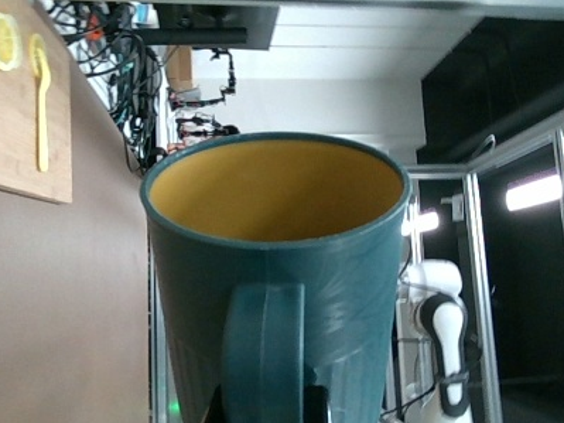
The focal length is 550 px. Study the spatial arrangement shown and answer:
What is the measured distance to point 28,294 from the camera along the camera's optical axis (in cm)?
70.9

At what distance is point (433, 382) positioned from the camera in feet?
4.130

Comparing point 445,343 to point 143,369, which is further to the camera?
point 143,369

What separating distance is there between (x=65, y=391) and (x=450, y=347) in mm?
797

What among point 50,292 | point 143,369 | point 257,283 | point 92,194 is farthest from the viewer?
point 143,369

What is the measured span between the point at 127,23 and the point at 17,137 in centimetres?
63.8

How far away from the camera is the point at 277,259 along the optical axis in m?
0.131

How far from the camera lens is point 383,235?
14.5cm

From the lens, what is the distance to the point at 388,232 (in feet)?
0.478

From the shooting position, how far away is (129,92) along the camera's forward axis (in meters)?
1.356

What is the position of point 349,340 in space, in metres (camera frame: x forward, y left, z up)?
(0.148, -0.018, -0.035)

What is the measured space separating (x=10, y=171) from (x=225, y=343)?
57.4cm

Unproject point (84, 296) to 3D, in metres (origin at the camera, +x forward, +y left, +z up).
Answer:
(0.994, 0.353, -0.151)

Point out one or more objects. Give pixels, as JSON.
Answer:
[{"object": "cup", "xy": [270, 232]}]

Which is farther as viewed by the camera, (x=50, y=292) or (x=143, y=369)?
(x=143, y=369)

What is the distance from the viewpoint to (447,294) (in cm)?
123.1

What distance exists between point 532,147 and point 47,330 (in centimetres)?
139.0

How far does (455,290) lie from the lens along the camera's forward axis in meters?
1.245
